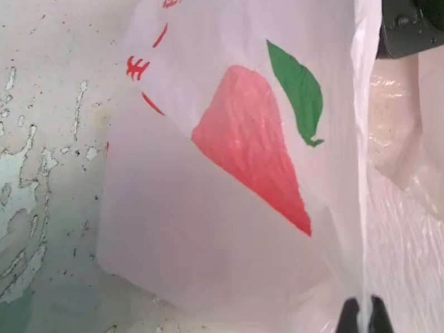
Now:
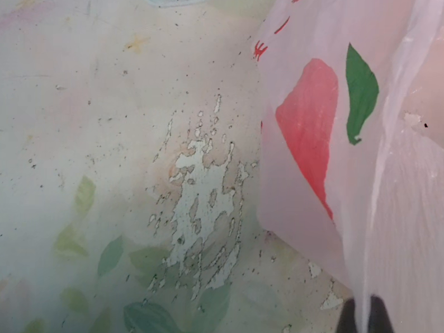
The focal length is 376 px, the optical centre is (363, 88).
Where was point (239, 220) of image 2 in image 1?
[44, 216]
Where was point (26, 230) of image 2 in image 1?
out of view
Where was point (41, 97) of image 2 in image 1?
out of view
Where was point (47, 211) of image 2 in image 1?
out of view
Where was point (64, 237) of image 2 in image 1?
out of view
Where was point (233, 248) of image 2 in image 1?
[36, 250]
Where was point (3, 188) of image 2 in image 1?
out of view
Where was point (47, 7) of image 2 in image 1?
out of view
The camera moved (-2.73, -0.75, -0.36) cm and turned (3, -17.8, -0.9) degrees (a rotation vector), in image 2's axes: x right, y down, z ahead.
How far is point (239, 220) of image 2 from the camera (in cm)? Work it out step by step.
Match in image 1: (44, 216)
Lens distortion: small, but non-square pixels can throw off triangulation
Depth: about 28.9 cm
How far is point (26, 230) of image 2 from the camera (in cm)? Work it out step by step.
Match in image 1: out of view, so can't triangulate
Depth: about 28.8 cm
